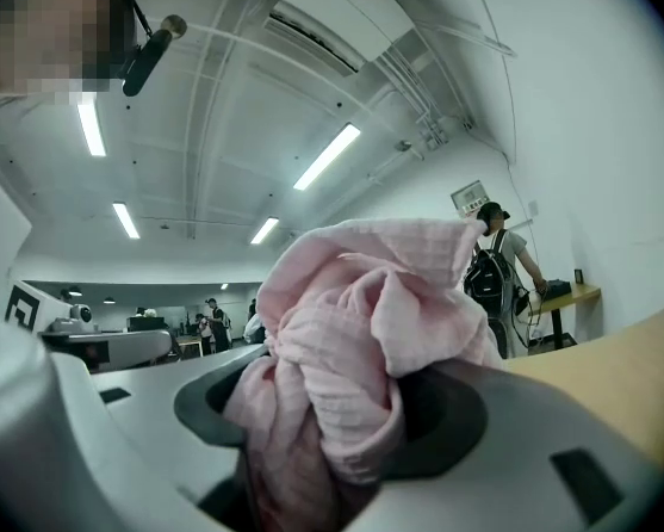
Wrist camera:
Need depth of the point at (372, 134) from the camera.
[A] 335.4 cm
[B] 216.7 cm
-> B
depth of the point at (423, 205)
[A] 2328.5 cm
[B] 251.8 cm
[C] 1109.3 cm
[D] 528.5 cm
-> B
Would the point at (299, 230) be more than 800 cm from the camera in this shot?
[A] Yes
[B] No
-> B
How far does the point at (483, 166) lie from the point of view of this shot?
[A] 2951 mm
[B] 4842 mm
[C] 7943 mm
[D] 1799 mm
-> D
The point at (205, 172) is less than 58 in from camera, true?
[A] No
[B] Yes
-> A
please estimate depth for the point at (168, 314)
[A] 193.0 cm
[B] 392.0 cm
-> B
